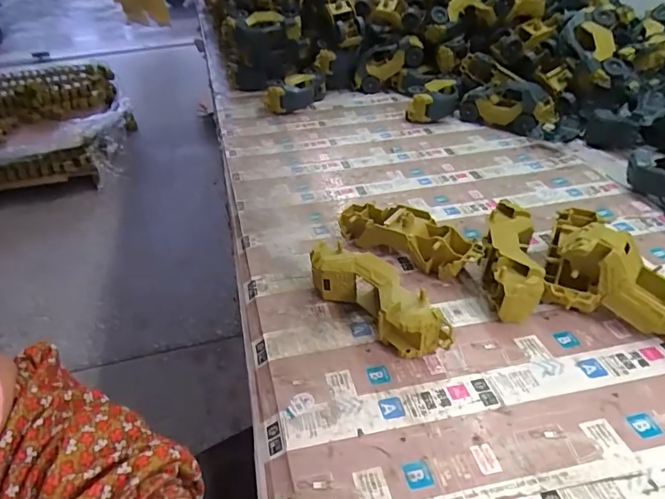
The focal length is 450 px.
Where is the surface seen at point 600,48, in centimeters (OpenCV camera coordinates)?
(48.3, -36.4, 85.6)

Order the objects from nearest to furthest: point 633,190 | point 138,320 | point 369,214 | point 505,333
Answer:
point 505,333 < point 369,214 < point 633,190 < point 138,320

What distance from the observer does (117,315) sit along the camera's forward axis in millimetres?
1602

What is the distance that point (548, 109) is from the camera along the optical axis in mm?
856

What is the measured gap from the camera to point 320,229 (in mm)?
638

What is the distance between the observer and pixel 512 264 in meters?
0.485

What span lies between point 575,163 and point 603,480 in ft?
1.841

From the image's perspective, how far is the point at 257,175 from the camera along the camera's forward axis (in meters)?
0.795

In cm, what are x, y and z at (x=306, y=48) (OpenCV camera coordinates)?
(-6.8, -51.0, 114.5)

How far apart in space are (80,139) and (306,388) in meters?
2.458

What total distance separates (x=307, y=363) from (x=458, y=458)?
0.508 feet

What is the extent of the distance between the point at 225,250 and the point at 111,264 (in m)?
0.573

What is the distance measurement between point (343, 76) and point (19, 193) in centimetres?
208.4

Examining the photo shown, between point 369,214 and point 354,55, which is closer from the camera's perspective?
point 369,214

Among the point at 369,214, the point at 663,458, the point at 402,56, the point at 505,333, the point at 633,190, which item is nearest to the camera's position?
the point at 663,458

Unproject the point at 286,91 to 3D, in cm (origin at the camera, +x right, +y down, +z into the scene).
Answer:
(-10.4, -35.1, 99.7)

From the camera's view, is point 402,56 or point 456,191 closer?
point 456,191

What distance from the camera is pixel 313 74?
108.2 centimetres

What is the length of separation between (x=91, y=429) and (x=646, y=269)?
1.645 ft

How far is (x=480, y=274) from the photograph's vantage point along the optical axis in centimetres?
53.9

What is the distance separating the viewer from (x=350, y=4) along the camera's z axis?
3.677 ft

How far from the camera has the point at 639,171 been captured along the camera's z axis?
67.2 cm

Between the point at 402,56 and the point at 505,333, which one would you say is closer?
the point at 505,333
